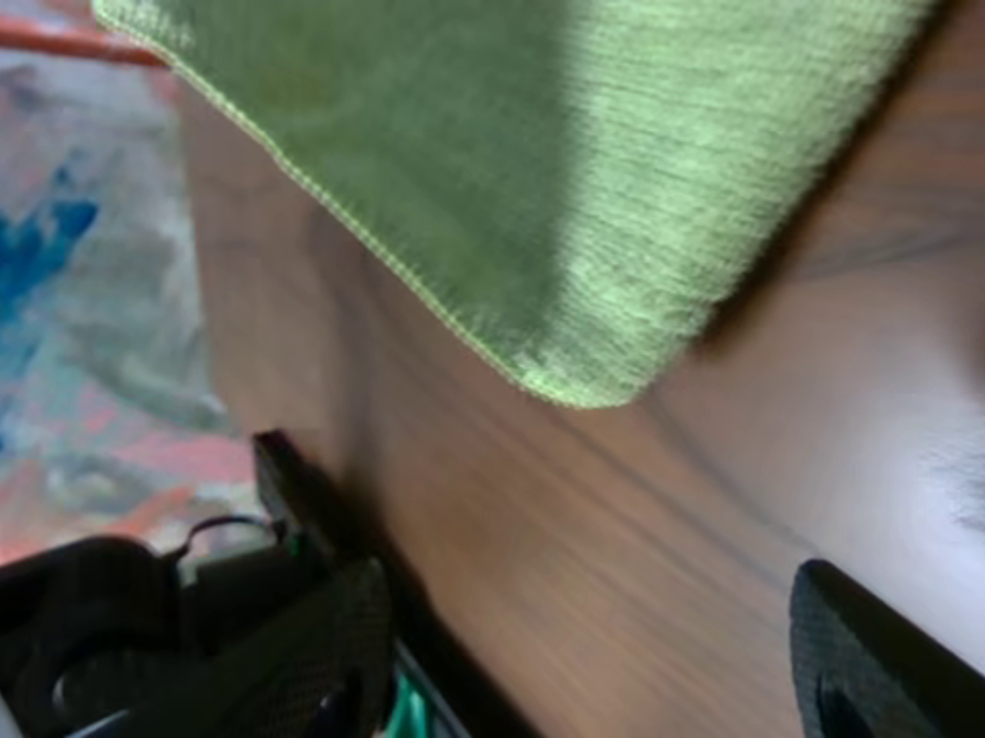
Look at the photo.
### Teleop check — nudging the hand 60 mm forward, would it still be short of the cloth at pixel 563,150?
Yes

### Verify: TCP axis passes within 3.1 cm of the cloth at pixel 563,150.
No

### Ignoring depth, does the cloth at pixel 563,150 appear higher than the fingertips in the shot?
Yes

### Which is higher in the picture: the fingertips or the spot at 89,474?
The spot at 89,474

